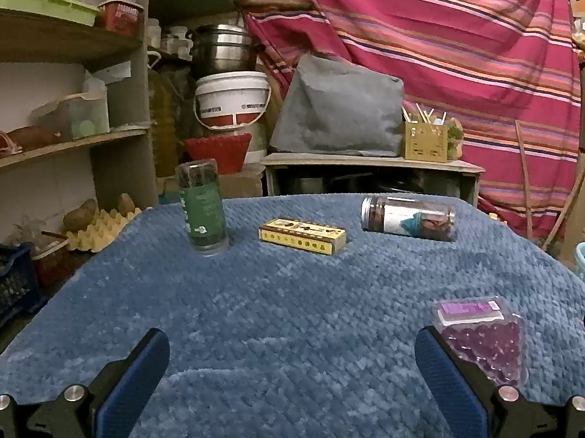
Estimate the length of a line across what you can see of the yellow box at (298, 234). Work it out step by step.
Physical span: about 12.7 cm
Edge pixels: (259, 228), (345, 242)
Span in the image = sqrt((345 - 259)^2 + (242 - 228)^2) = 87 px
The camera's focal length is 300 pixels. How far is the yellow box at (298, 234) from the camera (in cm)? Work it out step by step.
Distance from the camera = focal length * physical span / span in the image = 300 * 12.7 / 87 = 43.8 cm
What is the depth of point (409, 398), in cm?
17.9
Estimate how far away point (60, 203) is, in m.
0.72
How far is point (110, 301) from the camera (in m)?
0.30
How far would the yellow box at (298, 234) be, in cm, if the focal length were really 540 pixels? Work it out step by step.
Distance from the camera = focal length * physical span / span in the image = 540 * 12.7 / 87 = 78.8 cm
